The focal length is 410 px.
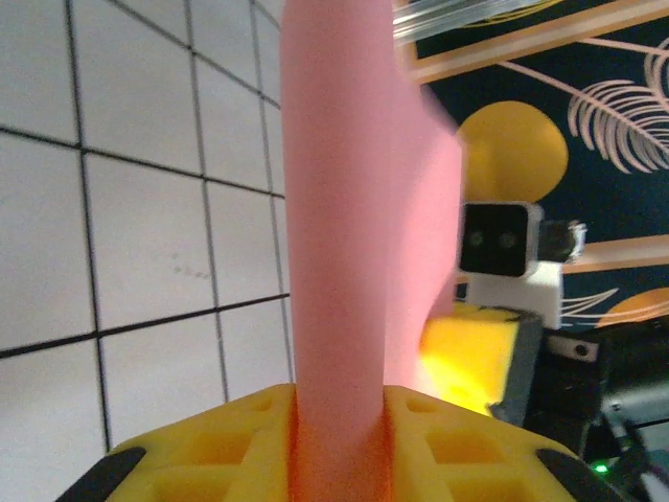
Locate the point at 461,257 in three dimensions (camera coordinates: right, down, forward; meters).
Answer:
(0.075, 0.003, 0.240)

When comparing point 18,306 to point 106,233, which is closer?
point 18,306

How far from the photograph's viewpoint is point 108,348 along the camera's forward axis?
0.729 ft

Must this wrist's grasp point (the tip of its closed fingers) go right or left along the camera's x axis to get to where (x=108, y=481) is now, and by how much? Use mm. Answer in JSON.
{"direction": "left", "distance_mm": 32}

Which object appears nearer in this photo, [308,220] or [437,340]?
[308,220]

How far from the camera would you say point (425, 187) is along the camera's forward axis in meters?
0.15

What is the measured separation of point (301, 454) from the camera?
0.264 feet

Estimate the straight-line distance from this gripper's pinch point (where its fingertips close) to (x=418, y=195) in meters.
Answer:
0.09

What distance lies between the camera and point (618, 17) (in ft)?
2.01

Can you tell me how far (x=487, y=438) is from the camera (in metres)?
0.07

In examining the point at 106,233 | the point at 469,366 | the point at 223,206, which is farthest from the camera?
the point at 223,206

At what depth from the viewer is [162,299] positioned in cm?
26.2

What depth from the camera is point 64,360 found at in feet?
0.66

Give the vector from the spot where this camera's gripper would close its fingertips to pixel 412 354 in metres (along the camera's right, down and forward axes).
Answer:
(0.028, 0.003, 0.060)

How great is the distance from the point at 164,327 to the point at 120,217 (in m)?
0.07

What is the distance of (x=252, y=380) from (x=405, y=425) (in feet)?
0.95

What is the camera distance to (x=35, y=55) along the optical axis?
20.4 cm

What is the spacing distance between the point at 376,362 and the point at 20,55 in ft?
0.76

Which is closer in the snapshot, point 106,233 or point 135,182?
point 106,233

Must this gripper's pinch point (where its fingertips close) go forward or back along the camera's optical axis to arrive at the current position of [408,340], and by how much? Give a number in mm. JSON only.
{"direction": "forward", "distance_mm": 57}

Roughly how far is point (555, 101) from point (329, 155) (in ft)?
2.33

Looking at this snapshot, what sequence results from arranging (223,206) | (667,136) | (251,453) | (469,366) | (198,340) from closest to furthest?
(251,453) → (469,366) → (198,340) → (223,206) → (667,136)

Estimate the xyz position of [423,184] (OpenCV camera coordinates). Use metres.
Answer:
(0.034, -0.026, 0.153)

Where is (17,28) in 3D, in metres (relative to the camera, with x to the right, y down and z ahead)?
(-0.152, -0.108, 0.197)

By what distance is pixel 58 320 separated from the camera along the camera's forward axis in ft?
0.65

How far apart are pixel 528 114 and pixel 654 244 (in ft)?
0.88
